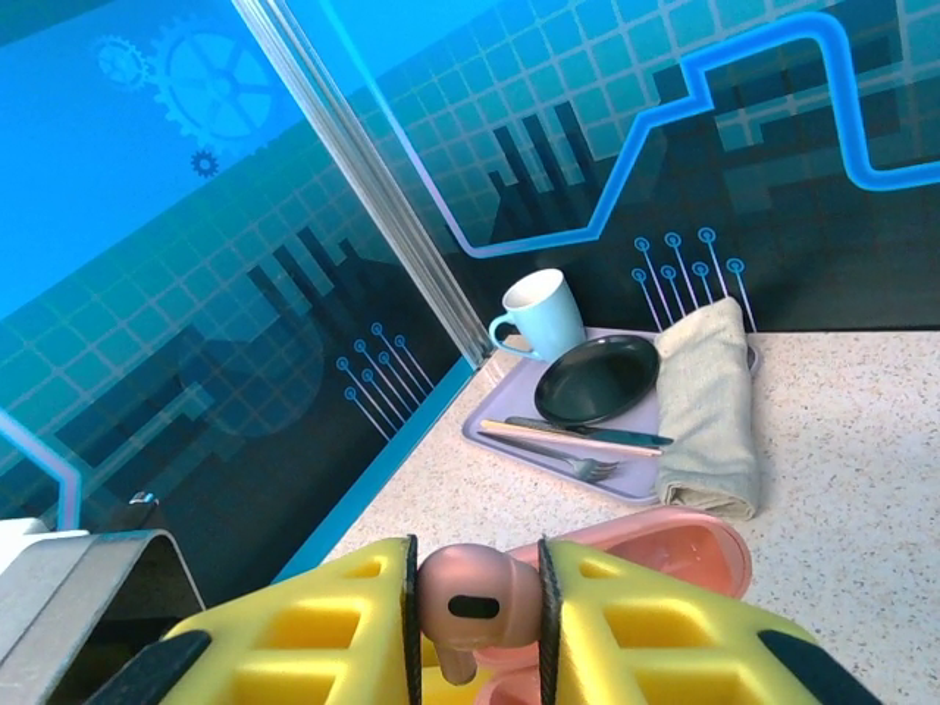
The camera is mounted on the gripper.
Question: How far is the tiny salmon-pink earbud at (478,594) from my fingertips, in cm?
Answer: 1.0 cm

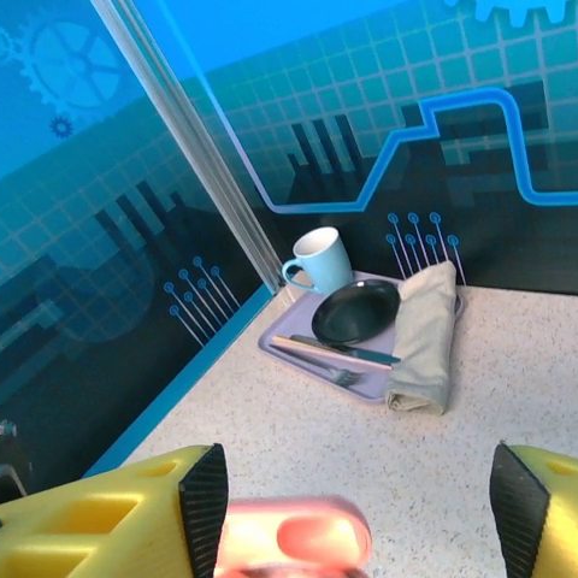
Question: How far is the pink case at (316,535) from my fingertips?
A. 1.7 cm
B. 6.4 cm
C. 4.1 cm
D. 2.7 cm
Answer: B

